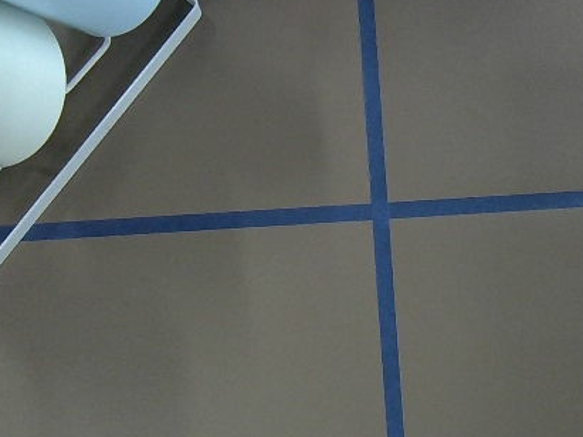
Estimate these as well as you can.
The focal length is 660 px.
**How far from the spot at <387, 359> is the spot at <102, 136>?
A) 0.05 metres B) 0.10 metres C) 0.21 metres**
C

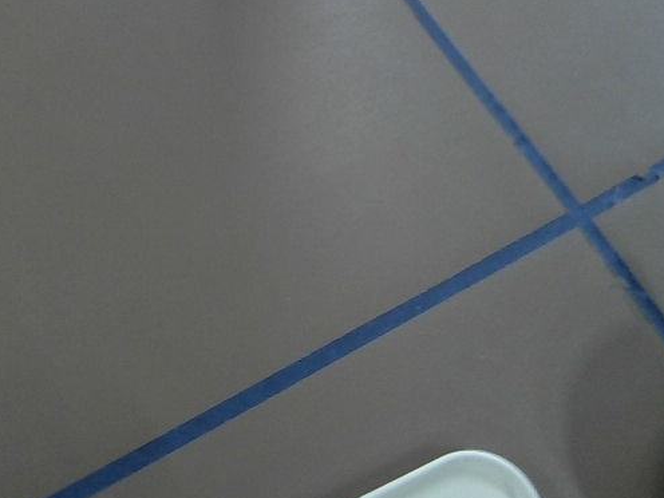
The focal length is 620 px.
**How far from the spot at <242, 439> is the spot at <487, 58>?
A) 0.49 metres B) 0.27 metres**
B

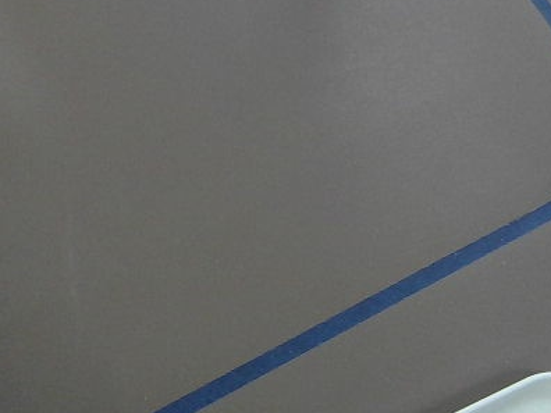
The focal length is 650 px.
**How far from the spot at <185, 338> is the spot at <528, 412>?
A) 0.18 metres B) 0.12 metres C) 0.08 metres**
A

